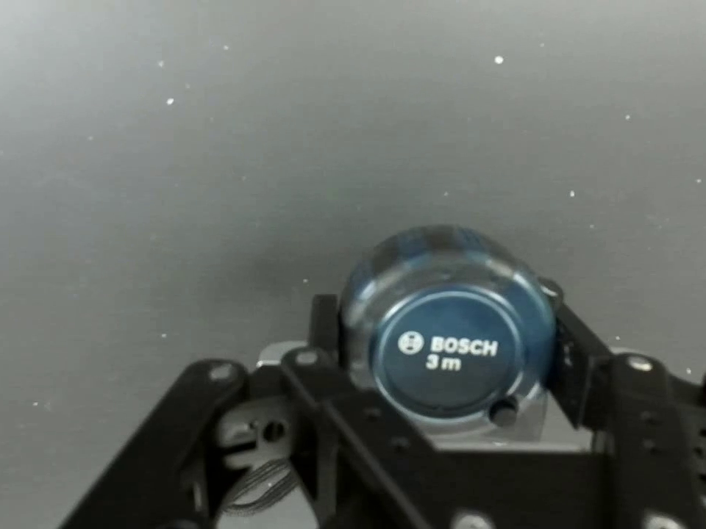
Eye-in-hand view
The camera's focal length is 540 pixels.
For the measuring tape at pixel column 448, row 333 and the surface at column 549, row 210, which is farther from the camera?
The surface at column 549, row 210.

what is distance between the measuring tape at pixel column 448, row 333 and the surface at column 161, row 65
About 14.1 centimeters.

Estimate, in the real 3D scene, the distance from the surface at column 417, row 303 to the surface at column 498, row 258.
About 2.5 centimeters.

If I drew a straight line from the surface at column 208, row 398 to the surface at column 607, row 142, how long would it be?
About 18.2 centimeters.

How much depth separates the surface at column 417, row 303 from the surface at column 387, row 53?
About 5.5 centimeters.

